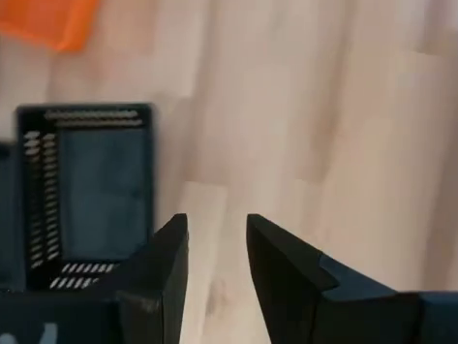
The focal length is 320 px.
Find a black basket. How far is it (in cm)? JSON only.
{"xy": [84, 141], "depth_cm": 30.1}
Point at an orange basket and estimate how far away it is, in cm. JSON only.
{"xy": [48, 19], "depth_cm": 29.5}
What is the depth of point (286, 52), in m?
0.300
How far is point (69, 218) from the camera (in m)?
0.305
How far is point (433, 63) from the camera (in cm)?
30.0
